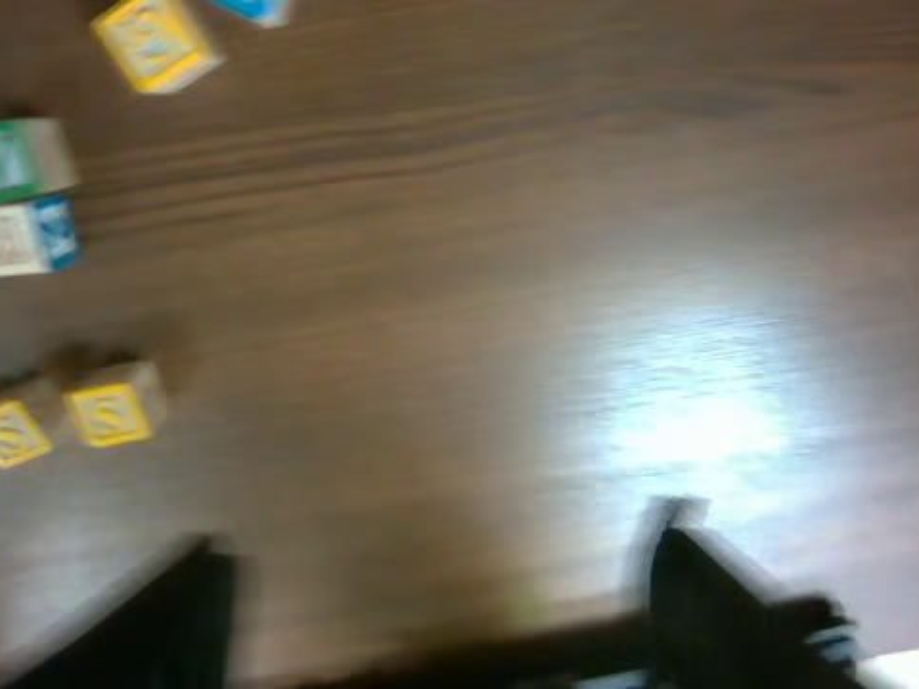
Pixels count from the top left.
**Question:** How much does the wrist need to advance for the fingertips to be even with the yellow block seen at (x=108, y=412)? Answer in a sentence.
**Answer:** For the fingertips to be even with the yellow block seen at (x=108, y=412), the arm must advance 18.5 cm.

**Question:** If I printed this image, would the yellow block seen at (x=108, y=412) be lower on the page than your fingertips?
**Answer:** No.

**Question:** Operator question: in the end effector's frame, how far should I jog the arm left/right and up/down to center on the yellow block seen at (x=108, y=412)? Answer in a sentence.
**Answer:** The in-plane displacement from the gripper axis to the yellow block seen at (x=108, y=412) amounts to 14.5 cm to the left and 8.4 cm down.

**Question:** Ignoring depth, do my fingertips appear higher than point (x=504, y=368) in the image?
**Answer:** No.

